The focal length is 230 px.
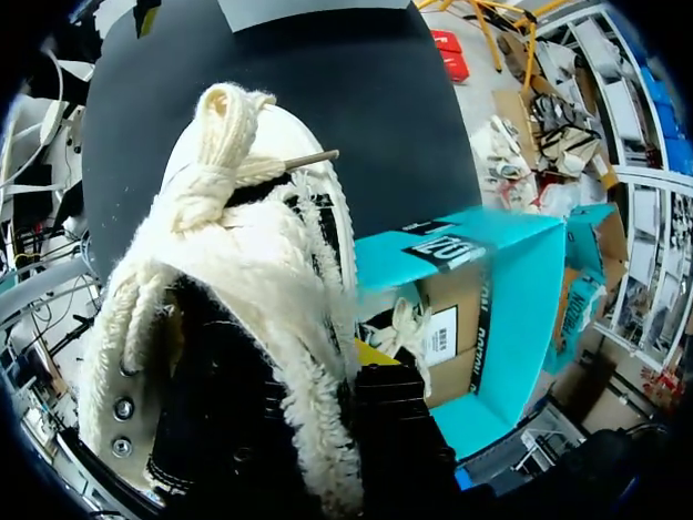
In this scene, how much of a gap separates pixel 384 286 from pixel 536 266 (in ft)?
0.752

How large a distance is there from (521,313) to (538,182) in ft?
4.467

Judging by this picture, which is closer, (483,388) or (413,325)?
(413,325)

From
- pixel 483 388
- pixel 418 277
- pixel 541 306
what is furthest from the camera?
pixel 483 388

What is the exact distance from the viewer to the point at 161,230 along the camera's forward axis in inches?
2.01

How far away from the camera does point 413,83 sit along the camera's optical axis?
25.9cm

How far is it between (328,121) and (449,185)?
19.0cm

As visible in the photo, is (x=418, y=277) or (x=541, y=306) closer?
(x=418, y=277)

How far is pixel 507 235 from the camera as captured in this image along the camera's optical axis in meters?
0.171

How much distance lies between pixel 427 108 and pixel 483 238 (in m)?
0.222

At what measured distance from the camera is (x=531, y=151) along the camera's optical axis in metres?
1.004

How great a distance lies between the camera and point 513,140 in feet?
3.204

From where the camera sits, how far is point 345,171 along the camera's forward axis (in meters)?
0.281

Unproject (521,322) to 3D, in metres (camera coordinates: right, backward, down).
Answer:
(0.256, -0.263, 0.091)

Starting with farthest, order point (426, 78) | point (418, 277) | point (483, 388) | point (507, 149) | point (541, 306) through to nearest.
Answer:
point (507, 149)
point (483, 388)
point (426, 78)
point (541, 306)
point (418, 277)

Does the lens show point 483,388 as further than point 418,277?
Yes

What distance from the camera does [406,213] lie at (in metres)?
0.304

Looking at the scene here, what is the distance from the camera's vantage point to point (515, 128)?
37.81 inches

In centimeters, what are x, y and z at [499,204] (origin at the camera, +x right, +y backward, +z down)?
(83.6, -105.6, -30.2)

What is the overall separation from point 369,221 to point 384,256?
0.105 m

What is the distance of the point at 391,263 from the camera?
18.3cm

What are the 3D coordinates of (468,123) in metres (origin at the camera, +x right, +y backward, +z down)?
(0.671, -0.999, -0.750)

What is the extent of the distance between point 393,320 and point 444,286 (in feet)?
0.418
